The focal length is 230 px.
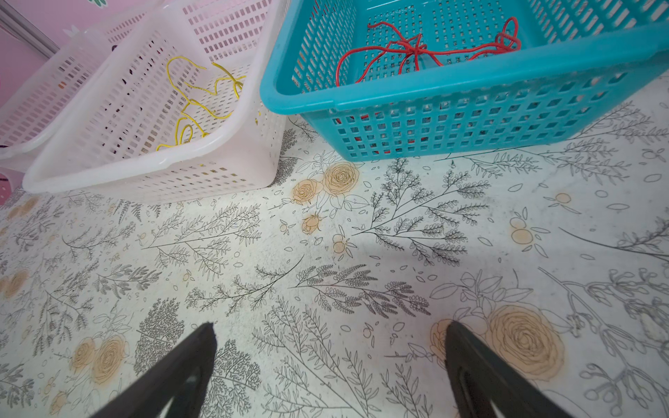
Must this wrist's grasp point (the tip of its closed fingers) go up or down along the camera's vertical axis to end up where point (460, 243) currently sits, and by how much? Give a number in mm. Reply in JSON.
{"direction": "up", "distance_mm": 22}

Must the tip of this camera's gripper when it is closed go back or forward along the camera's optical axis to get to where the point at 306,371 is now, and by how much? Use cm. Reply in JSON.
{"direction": "forward", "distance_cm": 7.9}

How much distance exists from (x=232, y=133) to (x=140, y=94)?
0.29 metres

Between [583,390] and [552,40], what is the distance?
0.863 ft

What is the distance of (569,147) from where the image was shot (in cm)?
18.9

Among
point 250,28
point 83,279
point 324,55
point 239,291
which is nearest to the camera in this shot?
point 239,291

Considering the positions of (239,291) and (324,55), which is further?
(324,55)

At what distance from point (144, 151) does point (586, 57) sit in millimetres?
441

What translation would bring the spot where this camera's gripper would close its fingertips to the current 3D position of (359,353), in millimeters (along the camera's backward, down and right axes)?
(-74, 50, 22)

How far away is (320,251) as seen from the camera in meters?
0.21

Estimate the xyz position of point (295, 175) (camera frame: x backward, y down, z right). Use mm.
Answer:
(-267, -30, -40)

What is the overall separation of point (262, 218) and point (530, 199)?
0.784 feet

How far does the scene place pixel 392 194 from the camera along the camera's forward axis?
0.22 metres

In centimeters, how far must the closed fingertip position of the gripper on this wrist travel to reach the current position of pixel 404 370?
9.6

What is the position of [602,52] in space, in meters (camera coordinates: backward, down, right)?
(-0.100, -0.061, 0.116)

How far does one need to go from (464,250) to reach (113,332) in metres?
0.35

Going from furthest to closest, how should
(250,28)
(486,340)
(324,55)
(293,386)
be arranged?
(250,28) → (324,55) → (293,386) → (486,340)

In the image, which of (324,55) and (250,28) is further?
(250,28)

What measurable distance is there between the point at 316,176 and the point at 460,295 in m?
0.17

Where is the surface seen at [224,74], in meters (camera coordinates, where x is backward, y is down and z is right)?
(-0.420, -0.218, -0.189)

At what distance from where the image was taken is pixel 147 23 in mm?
366

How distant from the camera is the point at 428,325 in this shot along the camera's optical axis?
16.3cm

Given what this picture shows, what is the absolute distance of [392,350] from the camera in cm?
16.3

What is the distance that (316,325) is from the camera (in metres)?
0.19

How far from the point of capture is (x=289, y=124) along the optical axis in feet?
1.01

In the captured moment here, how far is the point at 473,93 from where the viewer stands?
13.9 cm
